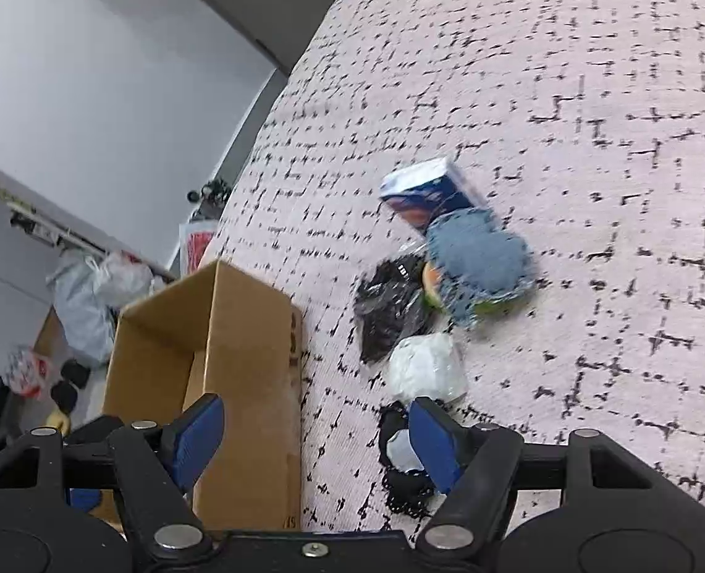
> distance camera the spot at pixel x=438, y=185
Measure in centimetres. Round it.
26
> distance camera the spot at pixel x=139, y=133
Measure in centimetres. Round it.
129
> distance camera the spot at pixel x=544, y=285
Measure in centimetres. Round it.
26
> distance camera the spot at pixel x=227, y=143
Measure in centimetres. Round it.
154
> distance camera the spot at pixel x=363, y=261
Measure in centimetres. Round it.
37
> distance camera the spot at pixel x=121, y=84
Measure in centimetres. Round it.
121
